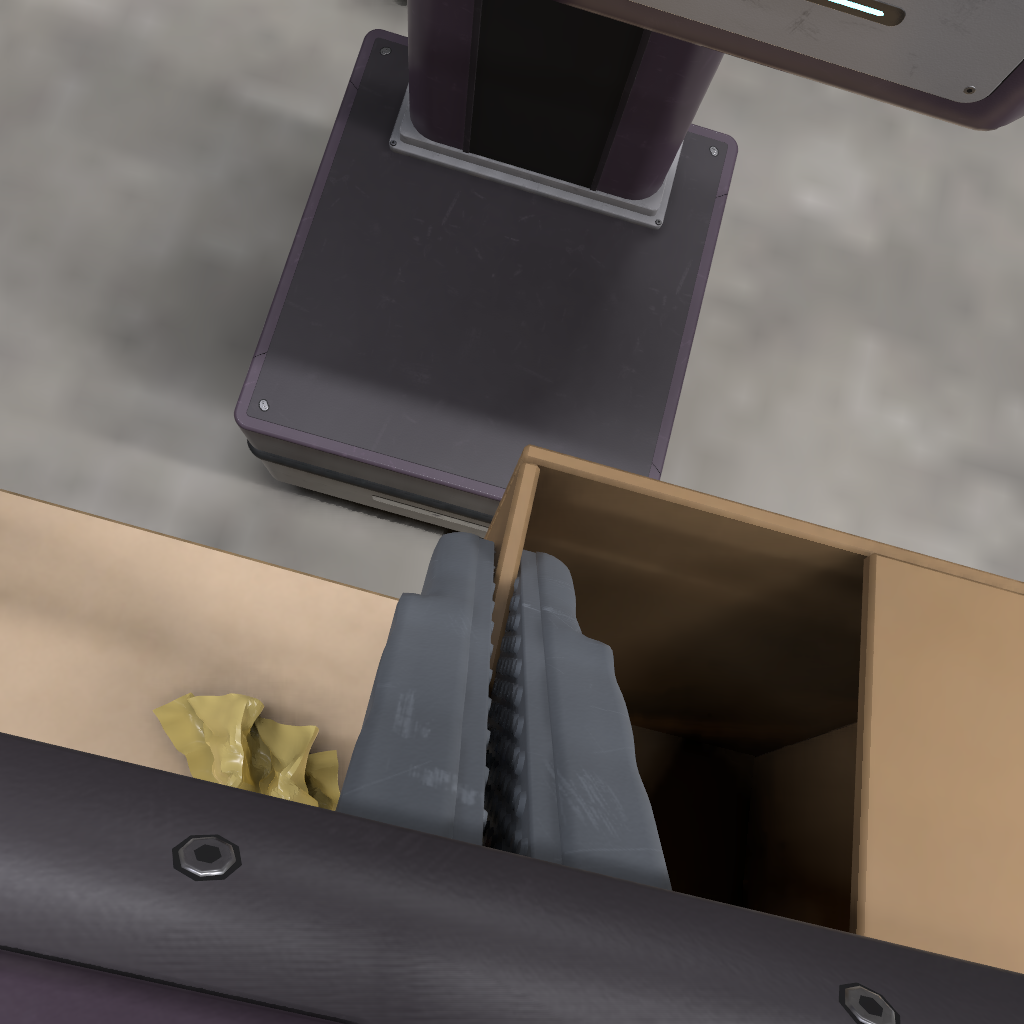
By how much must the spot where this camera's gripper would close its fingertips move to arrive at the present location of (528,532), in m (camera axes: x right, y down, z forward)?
(0.008, -0.013, 0.022)

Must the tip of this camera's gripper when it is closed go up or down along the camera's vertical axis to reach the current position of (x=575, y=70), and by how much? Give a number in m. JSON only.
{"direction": "up", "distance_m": 0.367}

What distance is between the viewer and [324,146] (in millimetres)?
1133

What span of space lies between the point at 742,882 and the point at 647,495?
21.3cm

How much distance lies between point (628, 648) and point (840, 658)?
0.194ft

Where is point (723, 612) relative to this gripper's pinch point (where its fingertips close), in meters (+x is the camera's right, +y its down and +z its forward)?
(0.057, 0.008, 0.041)

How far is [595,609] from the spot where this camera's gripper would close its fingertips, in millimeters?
64

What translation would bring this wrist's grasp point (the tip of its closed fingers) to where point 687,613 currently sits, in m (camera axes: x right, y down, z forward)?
(0.049, 0.009, 0.047)

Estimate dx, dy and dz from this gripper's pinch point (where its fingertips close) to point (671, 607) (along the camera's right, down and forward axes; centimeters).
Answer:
(4.5, 0.7, 4.6)

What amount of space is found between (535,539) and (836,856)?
14.9cm

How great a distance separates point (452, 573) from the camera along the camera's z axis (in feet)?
0.519

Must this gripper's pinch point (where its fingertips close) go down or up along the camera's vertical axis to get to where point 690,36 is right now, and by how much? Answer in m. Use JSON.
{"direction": "up", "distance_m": 0.184}

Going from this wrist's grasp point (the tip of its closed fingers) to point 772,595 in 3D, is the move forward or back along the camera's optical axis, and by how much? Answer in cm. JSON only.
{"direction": "forward", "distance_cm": 2.6}

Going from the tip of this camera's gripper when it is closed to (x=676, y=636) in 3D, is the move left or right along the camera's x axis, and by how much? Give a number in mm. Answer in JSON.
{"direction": "right", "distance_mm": 49}

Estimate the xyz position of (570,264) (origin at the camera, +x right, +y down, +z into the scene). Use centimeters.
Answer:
(5.6, -23.8, 87.1)

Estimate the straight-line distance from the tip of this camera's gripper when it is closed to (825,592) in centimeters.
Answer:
7.7

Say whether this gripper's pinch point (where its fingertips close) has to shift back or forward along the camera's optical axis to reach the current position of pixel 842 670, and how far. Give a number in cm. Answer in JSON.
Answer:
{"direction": "forward", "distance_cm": 6.1}

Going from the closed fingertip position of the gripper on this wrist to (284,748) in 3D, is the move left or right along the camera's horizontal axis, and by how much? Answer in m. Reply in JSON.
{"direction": "left", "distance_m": 0.125}

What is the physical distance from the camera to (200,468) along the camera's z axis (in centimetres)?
104.1

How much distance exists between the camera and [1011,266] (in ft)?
3.928
